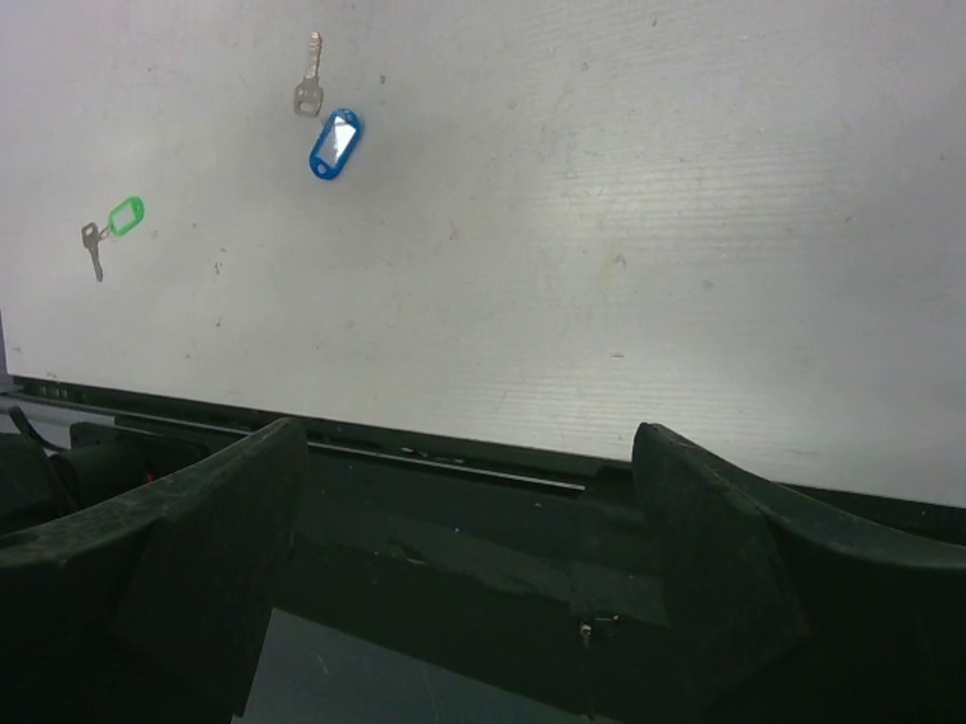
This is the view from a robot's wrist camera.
Query: To get the green tag at (126,217) more centred, should the arm rotate the camera a bit right?
Result: no
Query: Which direction, left or right, in the image should the blue tag at (340,134) be carried to place it onto the green tag at (126,217)?
Result: left
